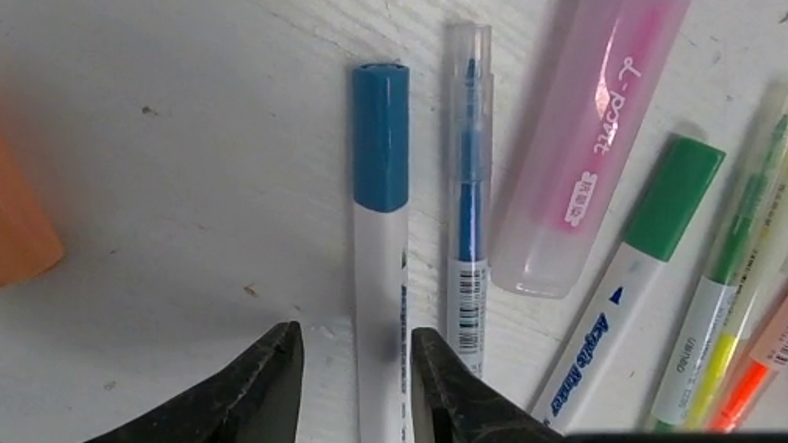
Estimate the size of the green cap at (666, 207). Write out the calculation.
Actual size ≈ 3.0 cm
Endpoints: (643, 251), (700, 143)
Apparent size = sqrt((700 - 643)^2 + (251 - 143)^2) = 122 px
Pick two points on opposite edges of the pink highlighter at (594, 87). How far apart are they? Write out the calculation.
Actual size ≈ 2.2 cm
Endpoints: (556, 73), (647, 107)
Apparent size = sqrt((647 - 556)^2 + (107 - 73)^2) = 97 px
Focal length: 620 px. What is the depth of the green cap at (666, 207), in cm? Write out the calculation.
Distance from the camera = focal length * actual size / apparent size = 620 * 3.0 / 122 = 15.2 cm
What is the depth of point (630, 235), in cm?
16.2
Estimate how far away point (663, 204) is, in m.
0.156
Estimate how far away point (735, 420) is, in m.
0.198
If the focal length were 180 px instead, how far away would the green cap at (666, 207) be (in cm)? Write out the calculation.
Distance from the camera = focal length * actual size / apparent size = 180 * 3.0 / 122 = 4.4 cm
